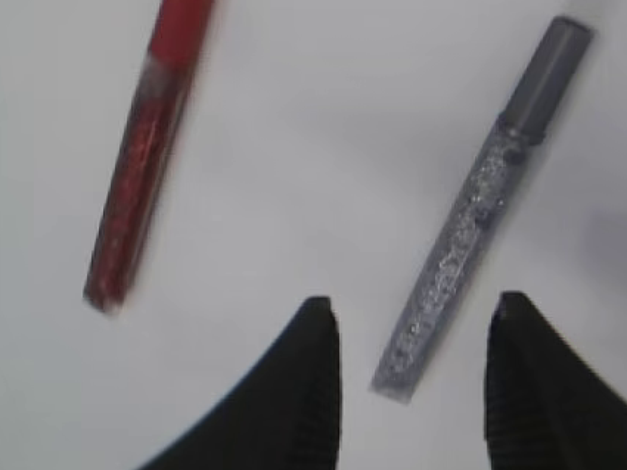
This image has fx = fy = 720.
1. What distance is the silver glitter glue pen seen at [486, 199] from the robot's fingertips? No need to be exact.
roughly 0.08 m
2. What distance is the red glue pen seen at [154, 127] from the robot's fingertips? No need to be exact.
roughly 0.14 m
